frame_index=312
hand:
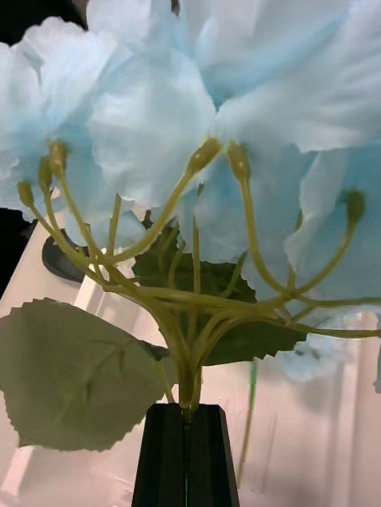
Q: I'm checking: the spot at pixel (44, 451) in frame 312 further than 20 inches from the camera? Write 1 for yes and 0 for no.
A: 0
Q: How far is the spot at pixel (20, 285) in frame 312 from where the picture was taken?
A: The distance from the camera to the spot at pixel (20, 285) in frame 312 is 18.8 inches.
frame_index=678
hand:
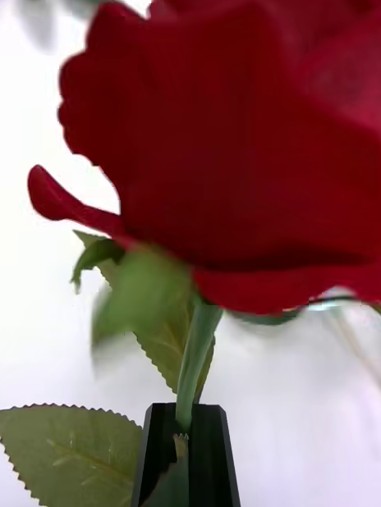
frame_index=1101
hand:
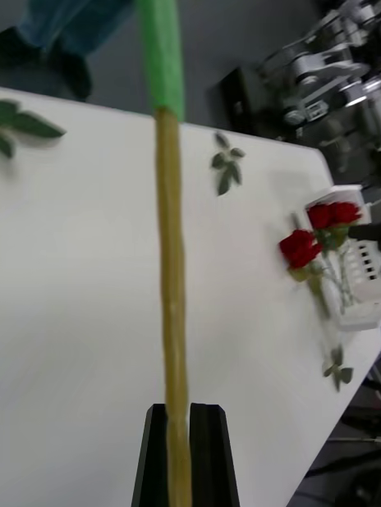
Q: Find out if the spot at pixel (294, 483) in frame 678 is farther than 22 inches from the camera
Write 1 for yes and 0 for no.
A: 0
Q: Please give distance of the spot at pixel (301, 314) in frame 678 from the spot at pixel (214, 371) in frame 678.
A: The estimated distance from the spot at pixel (214, 371) in frame 678 to the spot at pixel (301, 314) in frame 678 is 4.9 inches.
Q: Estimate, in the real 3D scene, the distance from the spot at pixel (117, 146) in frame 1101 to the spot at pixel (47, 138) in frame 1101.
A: The distance from the spot at pixel (117, 146) in frame 1101 to the spot at pixel (47, 138) in frame 1101 is 4.4 inches.
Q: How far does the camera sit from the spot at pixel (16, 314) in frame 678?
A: Looking through the camera, the spot at pixel (16, 314) in frame 678 is about 8.9 inches away.
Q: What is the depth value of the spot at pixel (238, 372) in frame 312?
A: The distance between the lens and the spot at pixel (238, 372) in frame 312 is 14.1 inches.
